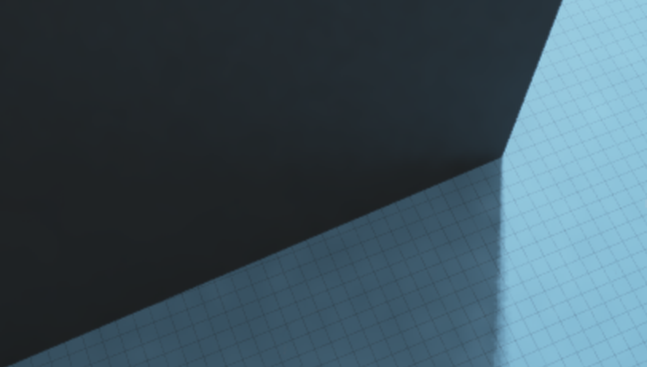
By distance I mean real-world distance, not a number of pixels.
Input: how far between pixel [82, 173] and pixel [641, 75]
Answer in a sentence.
Output: A straight line from pixel [82, 173] to pixel [641, 75] would be 32.6 cm long.
Input: Report the depth value at pixel [2, 47]. Tell me briefly.
Output: The photo places pixel [2, 47] at a depth of 24.8 cm.
Input: Range to pixel [641, 75]? Tell me briefly.
Output: Pixel [641, 75] sits 50.9 cm from the camera.
Input: Order pixel [254, 203] and pixel [82, 173] by distance to the camera: which is closest? Answer in a sentence.
Output: Between pixel [254, 203] and pixel [82, 173], the lens is nearest to pixel [82, 173].
Input: How far apart are pixel [2, 47] and pixel [254, 203] in real space, point to point? Tell me briefly.
Output: Pixel [2, 47] and pixel [254, 203] are 17.0 cm apart.
Input: Please give distance of pixel [510, 61] from pixel [550, 311]. Tell me briefly.
Output: The straight-line distance between pixel [510, 61] and pixel [550, 311] is 13.5 cm.
Input: From this vantage point, how far off is pixel [510, 61]? Tell me briefly.
Output: Pixel [510, 61] has a depth from the camera of 38.9 cm.
